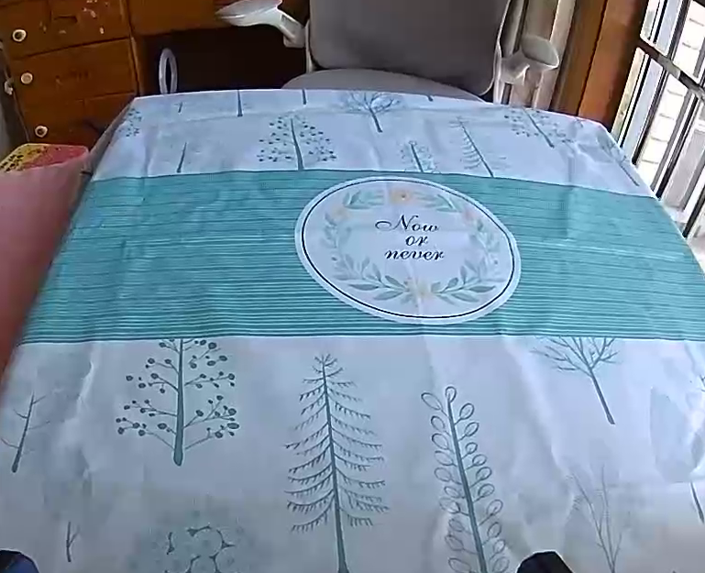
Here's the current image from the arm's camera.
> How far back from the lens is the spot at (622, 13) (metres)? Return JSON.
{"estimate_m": 1.001}
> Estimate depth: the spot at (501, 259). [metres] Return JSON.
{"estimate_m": 0.505}
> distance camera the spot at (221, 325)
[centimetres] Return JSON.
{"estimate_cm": 41.9}
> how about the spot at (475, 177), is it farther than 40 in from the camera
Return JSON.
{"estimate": false}
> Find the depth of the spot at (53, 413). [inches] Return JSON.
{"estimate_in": 13.7}
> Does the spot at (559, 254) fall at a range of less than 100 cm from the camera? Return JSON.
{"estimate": true}
